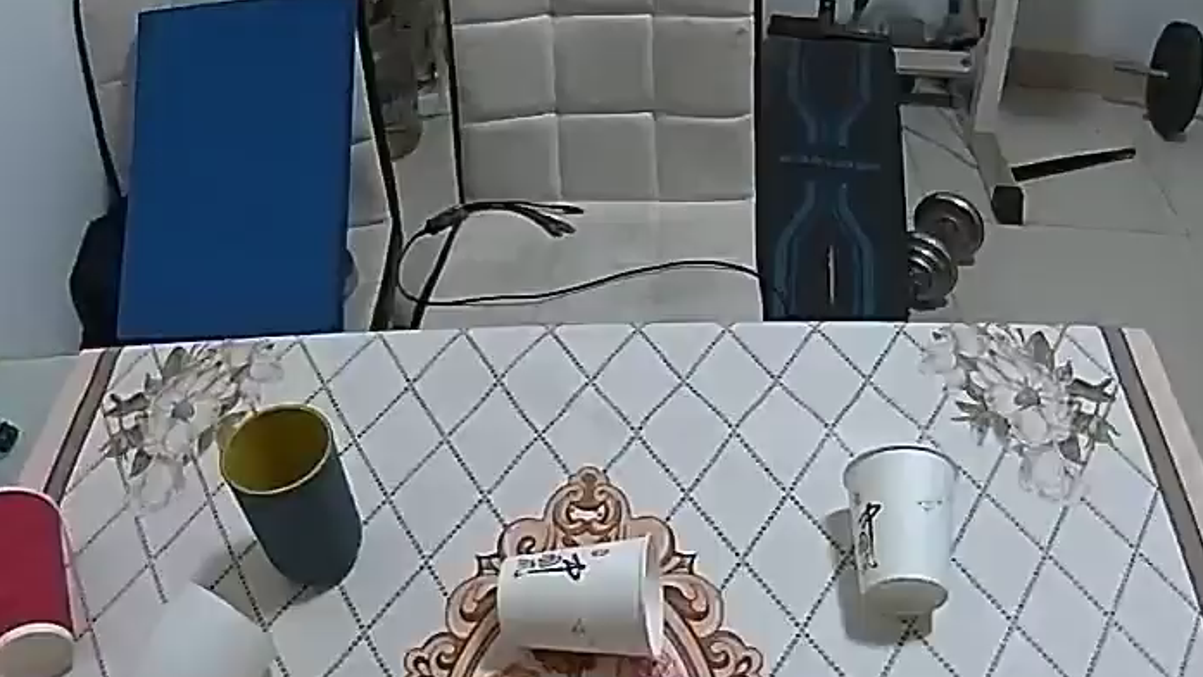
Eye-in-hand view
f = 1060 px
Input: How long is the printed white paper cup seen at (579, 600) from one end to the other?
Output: 0.096 m.
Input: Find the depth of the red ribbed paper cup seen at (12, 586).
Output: 0.567 m.
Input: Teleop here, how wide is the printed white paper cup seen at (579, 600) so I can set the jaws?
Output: 0.062 m.
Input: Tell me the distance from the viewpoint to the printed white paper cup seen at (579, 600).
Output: 0.584 m.
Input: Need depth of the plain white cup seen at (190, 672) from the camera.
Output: 0.544 m.
